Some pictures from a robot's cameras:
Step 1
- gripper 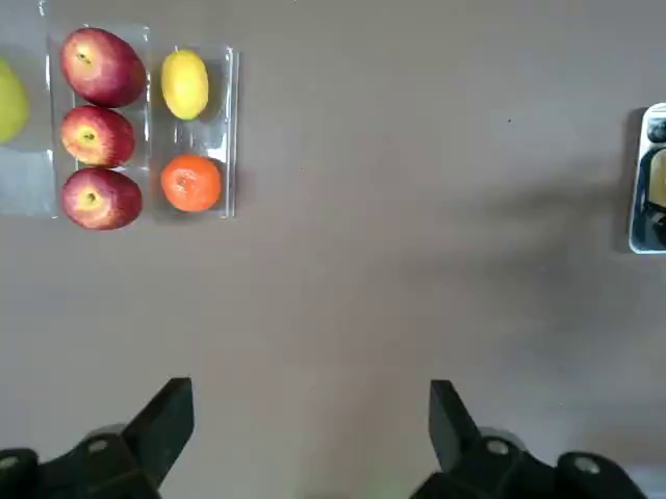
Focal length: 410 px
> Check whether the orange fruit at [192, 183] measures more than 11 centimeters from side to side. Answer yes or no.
no
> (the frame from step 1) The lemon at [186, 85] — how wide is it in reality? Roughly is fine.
Somewhere near 6 centimeters.
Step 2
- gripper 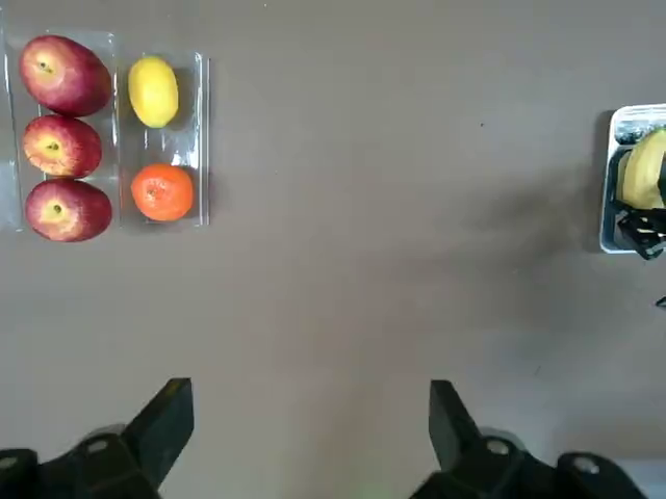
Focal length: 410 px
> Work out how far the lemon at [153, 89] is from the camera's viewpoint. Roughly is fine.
About 47 centimeters.
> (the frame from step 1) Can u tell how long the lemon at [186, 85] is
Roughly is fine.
Roughly 8 centimeters at its longest.
